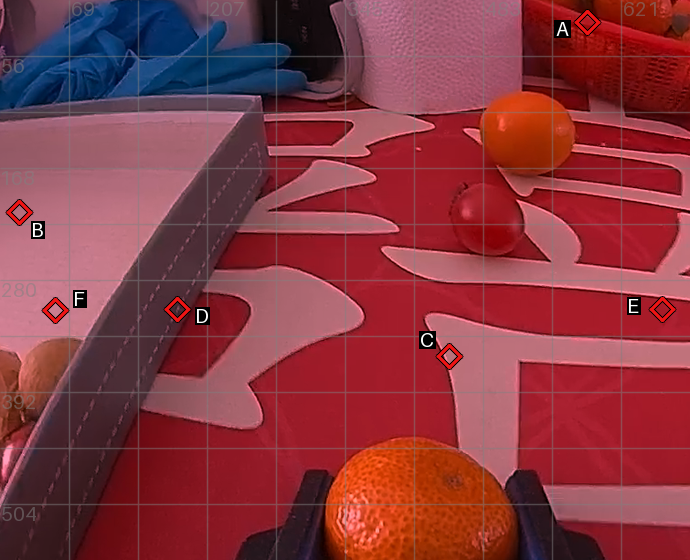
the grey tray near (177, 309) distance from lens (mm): 165
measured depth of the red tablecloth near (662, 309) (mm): 158
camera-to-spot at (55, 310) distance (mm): 179
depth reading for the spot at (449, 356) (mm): 153
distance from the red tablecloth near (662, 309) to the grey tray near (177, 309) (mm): 151
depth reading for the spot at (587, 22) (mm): 216
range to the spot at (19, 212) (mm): 227
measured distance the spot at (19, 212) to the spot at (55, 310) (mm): 80
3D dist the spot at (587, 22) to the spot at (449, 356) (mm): 170
